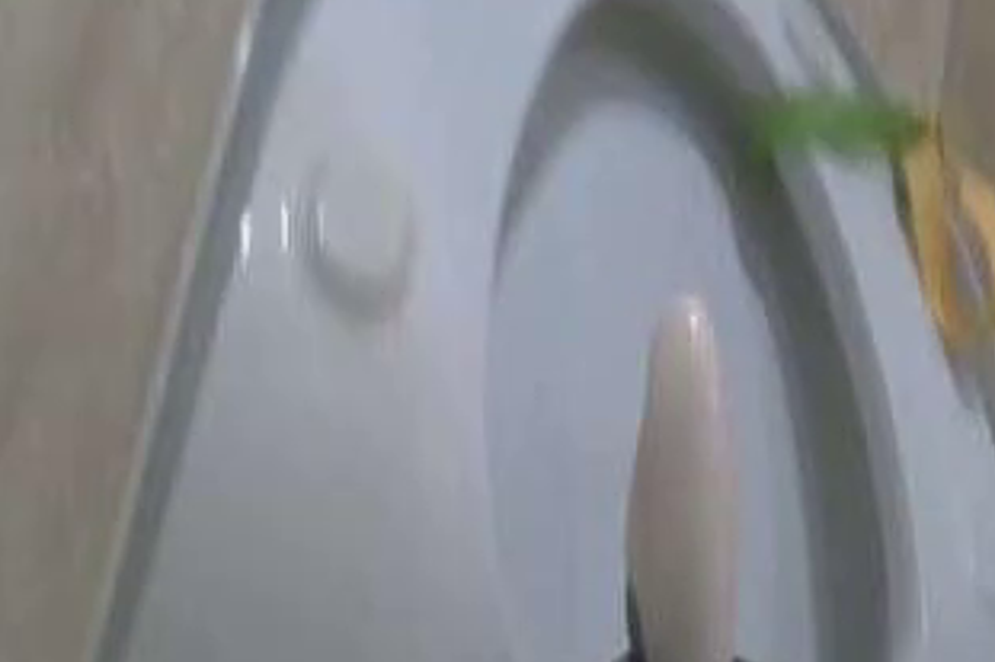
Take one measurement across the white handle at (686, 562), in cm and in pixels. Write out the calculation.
Real size ≈ 2.0 cm
Edge pixels: (628, 562), (734, 562)
Size in the image = 734 − 628 = 106 px
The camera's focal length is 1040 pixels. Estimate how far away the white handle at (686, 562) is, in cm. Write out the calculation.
Depth = focal length × real size / size in the image = 1040 × 2.0 / 106 = 19.6 cm
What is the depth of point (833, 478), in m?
0.48
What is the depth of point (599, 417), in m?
0.43
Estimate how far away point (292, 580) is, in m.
0.28
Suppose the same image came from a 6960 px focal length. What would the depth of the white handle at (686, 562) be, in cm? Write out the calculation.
Depth = focal length × real size / size in the image = 6960 × 2.0 / 106 = 131.3 cm
